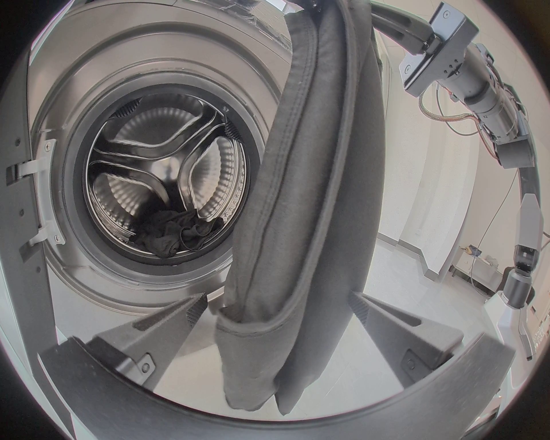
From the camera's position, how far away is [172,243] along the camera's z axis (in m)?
0.256

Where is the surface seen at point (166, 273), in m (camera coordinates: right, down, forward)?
(-0.184, 0.092, 0.209)

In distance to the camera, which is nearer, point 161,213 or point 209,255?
point 209,255

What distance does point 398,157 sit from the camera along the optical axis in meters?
1.626

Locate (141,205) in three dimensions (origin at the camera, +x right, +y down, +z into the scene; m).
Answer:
(-0.389, -0.041, 0.346)

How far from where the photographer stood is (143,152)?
0.981ft

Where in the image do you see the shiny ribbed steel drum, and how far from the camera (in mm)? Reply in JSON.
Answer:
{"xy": [166, 161], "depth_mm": 347}

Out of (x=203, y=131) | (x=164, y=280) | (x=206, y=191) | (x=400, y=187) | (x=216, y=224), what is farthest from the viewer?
(x=400, y=187)

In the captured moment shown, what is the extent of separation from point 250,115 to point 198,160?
306 mm

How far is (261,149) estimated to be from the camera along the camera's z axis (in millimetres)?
236

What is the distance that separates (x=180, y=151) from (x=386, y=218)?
8.047ft

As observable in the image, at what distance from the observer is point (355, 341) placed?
1.434 ft

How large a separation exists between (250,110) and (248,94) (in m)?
0.024

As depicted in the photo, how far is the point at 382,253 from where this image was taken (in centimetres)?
144.3

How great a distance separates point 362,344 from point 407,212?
208.5 cm

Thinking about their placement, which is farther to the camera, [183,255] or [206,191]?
[206,191]

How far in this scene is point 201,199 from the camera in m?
0.486

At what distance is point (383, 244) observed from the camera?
68.80 inches
